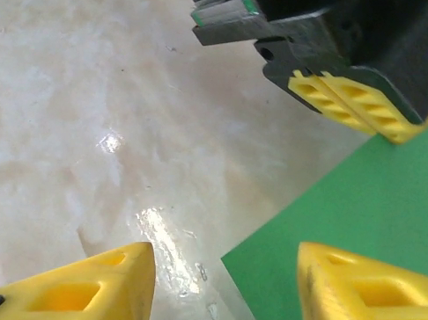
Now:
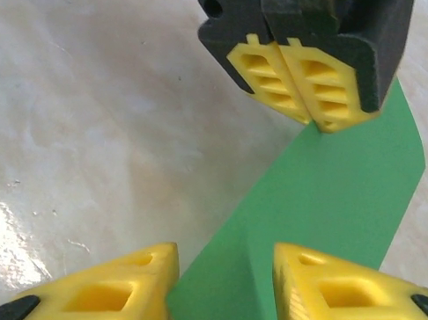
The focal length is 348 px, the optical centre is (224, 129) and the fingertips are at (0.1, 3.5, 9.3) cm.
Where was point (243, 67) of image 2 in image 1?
[303, 93]
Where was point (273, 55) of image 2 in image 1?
[318, 84]
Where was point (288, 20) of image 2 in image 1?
[313, 60]
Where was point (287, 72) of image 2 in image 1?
[335, 96]
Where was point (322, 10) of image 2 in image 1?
[331, 53]
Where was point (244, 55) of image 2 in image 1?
[298, 85]
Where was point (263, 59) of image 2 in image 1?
[312, 87]
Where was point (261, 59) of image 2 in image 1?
[311, 87]
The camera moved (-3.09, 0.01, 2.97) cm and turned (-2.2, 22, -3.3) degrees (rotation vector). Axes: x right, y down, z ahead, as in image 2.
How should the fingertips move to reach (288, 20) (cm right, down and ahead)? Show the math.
Same point in image 1: (313, 60)
Lens distortion: small
Corrected for the turn = (313, 60) rotated by (2.2, -22, 3.3) degrees = (182, 49)
Parallax in x = 182 - 288 = -106 px
Pixels from centre = 182 - 224 = -42 px
Depth = (focal length × move right - pixels from centre × move ahead) / parallax = (348 × (-3.09) - (-42) × 2.97) / (-106) = (-1075.32 - (-124.74)) / (-106) = -950.58 / (-106) = 9.0 cm
Right of the camera = (x - centre x) × depth / focal length = (288 - 224) × 9.0 / 348 = 1.7 cm
Down from the camera = (y - centre y) × depth / focal length = (20 - 129) × 9.0 / 348 = -2.8 cm
Offset = (right, down, depth) - fingertips = (1.7, -2.8, 9.0) - (0.1, 3.5, 9.3) = (1.6, -6.3, -0.3) cm
Would the fingertips close on that exact spot? no
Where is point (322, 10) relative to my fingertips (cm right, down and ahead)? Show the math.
Same point in image 1: (331, 53)
Lens distortion: small
Corrected for the turn = (331, 53) rotated by (2.2, -22, 3.3) degrees = (199, 45)
Parallax in x = 199 - 322 = -123 px
Pixels from centre = 199 - 224 = -25 px
Depth = (focal length × move right - pixels from centre × move ahead) / parallax = (348 × (-3.09) - (-25) × 2.97) / (-123) = (-1075.32 - (-74.25)) / (-123) = -1001.07 / (-123) = 8.1 cm
Right of the camera = (x - centre x) × depth / focal length = (322 - 224) × 8.1 / 348 = 2.3 cm
Down from the camera = (y - centre y) × depth / focal length = (10 - 129) × 8.1 / 348 = -2.8 cm
Offset = (right, down, depth) - fingertips = (2.3, -2.8, 8.1) - (0.1, 3.5, 9.3) = (2.2, -6.3, -1.2) cm
Would the fingertips close on that exact spot? no
